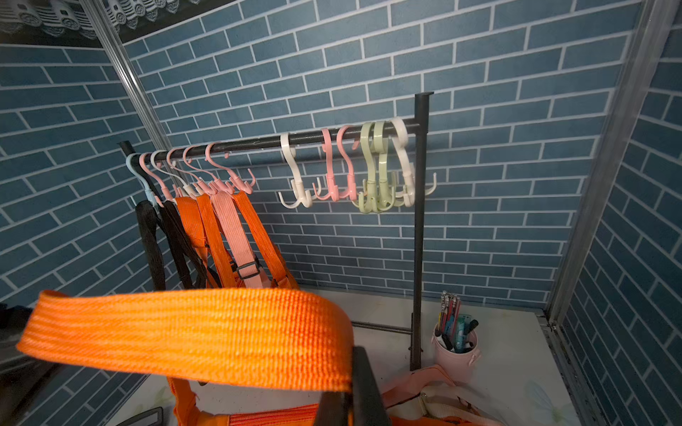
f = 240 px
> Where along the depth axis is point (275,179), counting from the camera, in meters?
That's 0.782 m.
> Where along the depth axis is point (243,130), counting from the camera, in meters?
That's 0.723 m.
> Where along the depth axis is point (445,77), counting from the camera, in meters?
That's 0.525 m.
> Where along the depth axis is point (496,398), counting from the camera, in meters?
That's 0.549 m.
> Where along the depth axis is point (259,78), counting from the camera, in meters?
That's 0.632 m.
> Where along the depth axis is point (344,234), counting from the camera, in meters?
That's 0.813 m.
